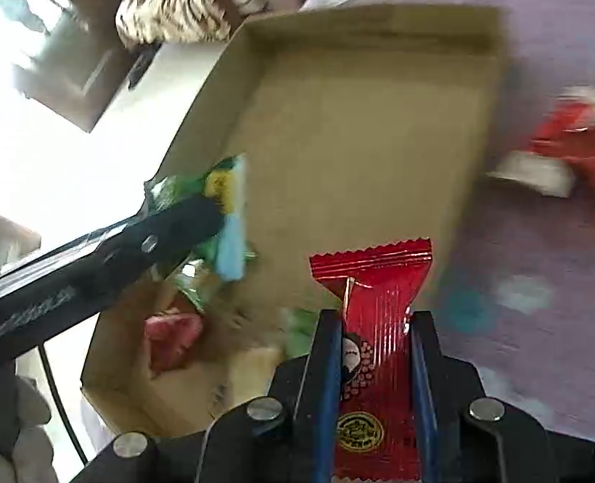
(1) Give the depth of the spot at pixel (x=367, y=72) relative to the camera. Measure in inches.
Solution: about 10.5 in
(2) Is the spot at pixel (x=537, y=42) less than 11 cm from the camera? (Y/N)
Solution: N
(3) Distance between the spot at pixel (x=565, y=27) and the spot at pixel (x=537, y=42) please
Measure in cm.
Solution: about 2.0 cm
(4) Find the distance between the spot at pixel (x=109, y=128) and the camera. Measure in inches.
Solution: about 96.9 in
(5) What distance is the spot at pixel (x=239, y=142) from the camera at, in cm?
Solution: about 31.3 cm
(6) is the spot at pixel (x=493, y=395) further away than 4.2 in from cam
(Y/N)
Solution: Y
